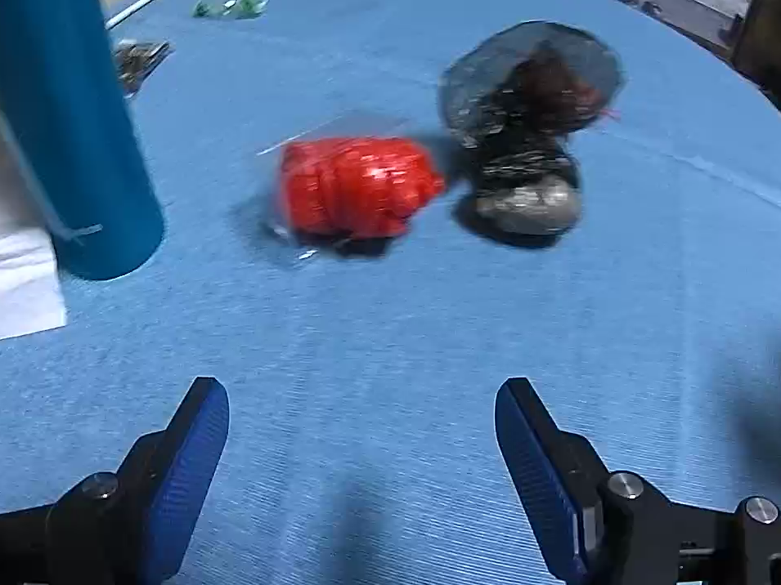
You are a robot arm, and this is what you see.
which way should the teal bottle @ (49, 65) move sideways to be horizontally centered in the image? choose one please.
A. right
B. left
=> A
Robot gripper fingers open to 3 cm: is the red crumpled wrapper @ (356, 185) narrow enough to fit between them?
A. Yes
B. No
=> B
If you use the round worktop @ (646, 319) as a reference, is the teal bottle @ (49, 65) on the left or the right in the photo?
A. right
B. left
=> B
With respect to the red crumpled wrapper @ (356, 185), is the round worktop @ (646, 319) on the right or the left as seen in the photo?
A. right
B. left
=> A
Down or up in the picture: which way must the round worktop @ (646, 319) go to end up at the teal bottle @ (49, 65)?
A. up
B. down
=> A
If the robot picked up the red crumpled wrapper @ (356, 185) and carried it to the teal bottle @ (49, 65), would that object end up farther from the camera or closer to it than where it started?
A. farther
B. closer
=> B
Which way, up or down in the image, would the round worktop @ (646, 319) have to slide to end up at the red crumpled wrapper @ (356, 185)?
A. up
B. down
=> A
